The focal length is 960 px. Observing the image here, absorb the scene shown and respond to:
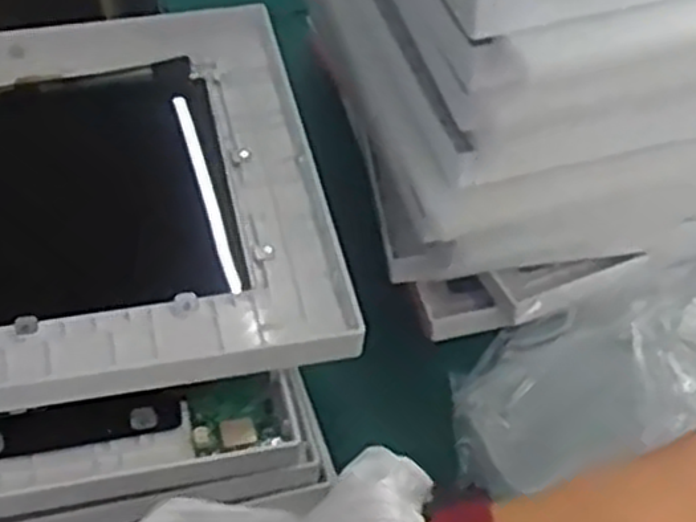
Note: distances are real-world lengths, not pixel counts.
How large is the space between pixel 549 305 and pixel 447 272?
0.067 metres

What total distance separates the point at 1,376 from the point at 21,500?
5.5 cm

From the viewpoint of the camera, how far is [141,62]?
565 mm

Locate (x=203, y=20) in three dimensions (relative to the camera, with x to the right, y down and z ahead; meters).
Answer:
(-0.086, -0.143, 0.571)

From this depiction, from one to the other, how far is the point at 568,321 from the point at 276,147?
7.21 inches

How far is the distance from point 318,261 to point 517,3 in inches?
6.65

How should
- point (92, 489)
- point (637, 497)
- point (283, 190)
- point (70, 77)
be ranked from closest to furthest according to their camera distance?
1. point (637, 497)
2. point (92, 489)
3. point (283, 190)
4. point (70, 77)

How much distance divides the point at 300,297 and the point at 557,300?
0.156 metres

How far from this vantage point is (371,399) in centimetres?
54.0

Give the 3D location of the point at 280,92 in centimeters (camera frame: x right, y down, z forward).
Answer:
(-3.9, -9.6, 54.5)

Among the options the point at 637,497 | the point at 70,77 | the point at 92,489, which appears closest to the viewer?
the point at 637,497

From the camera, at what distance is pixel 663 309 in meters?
0.507

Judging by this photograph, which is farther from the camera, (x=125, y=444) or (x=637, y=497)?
(x=125, y=444)

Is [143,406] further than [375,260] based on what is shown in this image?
No

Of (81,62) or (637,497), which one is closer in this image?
(637,497)

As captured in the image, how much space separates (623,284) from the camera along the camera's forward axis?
53.5cm

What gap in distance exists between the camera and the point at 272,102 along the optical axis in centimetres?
54.2

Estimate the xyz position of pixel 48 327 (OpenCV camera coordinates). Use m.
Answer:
(-0.140, 0.031, 0.438)

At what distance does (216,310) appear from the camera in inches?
17.72

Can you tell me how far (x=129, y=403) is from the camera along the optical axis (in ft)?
1.419

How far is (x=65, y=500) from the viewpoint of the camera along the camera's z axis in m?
0.415

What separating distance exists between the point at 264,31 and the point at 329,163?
0.096 m

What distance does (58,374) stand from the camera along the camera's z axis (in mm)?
410
